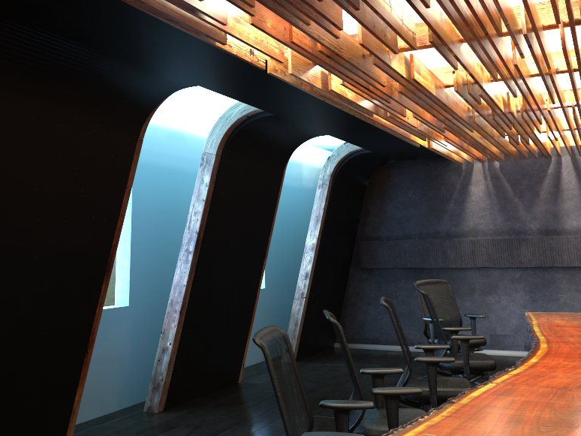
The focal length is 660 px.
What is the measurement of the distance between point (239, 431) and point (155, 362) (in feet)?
4.31

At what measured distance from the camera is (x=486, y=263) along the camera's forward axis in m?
10.7

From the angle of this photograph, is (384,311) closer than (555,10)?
No

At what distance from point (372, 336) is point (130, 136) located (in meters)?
6.88

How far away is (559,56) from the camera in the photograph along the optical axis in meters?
5.66

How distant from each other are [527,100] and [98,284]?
4.19 m

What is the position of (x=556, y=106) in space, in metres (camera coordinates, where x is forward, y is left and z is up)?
(7.21, -2.92, 1.22)

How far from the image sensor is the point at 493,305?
1068 cm

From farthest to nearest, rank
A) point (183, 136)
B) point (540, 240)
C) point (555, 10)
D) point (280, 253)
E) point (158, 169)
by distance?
point (280, 253) > point (540, 240) > point (183, 136) > point (158, 169) > point (555, 10)

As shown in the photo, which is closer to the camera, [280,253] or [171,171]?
[171,171]

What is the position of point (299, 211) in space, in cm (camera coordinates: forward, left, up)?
(1190, -15, 12)

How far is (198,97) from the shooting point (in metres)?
8.30

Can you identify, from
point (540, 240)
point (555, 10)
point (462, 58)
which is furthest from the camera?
point (540, 240)

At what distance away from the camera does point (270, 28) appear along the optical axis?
12.7 ft

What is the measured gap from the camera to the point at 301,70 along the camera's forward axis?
16.3ft

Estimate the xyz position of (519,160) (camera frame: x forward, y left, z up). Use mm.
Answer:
(10525, -3612, 904)

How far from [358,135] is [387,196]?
319 cm

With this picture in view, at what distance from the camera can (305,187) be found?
12.2 metres

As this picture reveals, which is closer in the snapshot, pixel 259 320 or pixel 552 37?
pixel 552 37

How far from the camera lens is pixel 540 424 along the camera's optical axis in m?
3.30

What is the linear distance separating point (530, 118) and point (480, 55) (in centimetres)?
270

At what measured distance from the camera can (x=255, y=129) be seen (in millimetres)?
7354

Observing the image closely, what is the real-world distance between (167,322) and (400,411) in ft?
10.9
